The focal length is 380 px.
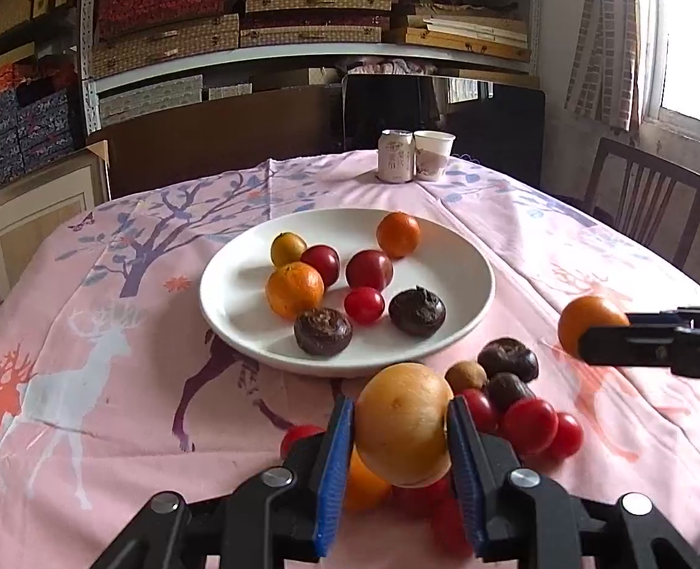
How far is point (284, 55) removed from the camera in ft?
3.832

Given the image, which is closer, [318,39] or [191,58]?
[191,58]

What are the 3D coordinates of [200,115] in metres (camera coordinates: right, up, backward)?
(-0.539, 0.594, -1.150)

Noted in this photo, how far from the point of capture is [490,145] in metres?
1.469

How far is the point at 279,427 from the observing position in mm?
224

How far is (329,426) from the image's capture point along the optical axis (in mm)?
101

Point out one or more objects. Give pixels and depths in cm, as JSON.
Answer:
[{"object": "can", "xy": [396, 156], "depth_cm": 62.4}, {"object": "pink deer-print tablecloth", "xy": [100, 402], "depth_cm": 23.8}, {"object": "paper cup", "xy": [434, 154], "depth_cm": 62.5}, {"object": "round yellow-brown fruit", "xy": [403, 423], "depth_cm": 10.5}, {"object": "white oval ceramic plate", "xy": [466, 270], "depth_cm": 34.0}]

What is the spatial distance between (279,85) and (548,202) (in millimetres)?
1156

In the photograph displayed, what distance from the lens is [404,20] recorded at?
1252mm

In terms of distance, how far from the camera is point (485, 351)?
0.254m

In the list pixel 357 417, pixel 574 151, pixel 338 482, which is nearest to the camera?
pixel 338 482

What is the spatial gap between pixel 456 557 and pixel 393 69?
157.2cm

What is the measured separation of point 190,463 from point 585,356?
0.745 feet

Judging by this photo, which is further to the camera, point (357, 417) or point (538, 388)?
point (538, 388)

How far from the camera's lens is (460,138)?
1.419 meters

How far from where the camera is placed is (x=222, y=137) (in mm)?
1200

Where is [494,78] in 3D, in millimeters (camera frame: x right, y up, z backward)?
(606, 933, -1399)

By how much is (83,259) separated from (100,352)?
0.251 metres
